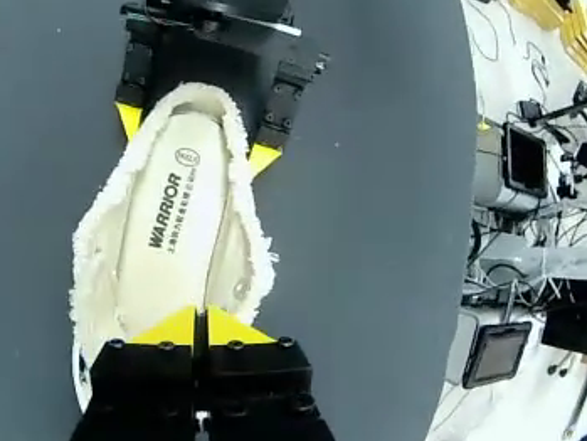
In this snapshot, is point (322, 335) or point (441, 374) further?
point (441, 374)

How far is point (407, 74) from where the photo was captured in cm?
31.2

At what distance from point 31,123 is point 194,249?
16.4 centimetres

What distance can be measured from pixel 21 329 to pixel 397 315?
313 millimetres

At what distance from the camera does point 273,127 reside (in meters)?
0.220

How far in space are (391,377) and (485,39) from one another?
5.674 feet

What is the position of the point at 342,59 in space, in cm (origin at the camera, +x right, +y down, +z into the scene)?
(4.9, -13.8, 29.0)

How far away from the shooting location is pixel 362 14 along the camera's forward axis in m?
0.300

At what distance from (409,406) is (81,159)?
0.372 m

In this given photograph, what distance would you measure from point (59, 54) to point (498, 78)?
5.842 ft

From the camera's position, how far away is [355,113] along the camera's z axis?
0.957 feet

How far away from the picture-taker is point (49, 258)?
217mm

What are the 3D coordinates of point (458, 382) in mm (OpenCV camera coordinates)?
(512, 477, 895)

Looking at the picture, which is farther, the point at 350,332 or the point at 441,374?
the point at 441,374

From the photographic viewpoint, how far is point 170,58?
0.805ft

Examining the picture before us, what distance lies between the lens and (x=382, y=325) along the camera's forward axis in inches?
11.72

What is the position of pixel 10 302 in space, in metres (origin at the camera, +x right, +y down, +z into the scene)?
(-0.210, 0.072, 0.206)

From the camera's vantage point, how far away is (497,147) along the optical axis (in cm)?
94.5

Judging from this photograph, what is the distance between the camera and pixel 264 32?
17.0cm

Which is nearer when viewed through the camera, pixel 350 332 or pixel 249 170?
pixel 249 170

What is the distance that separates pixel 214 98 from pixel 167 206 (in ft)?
0.254
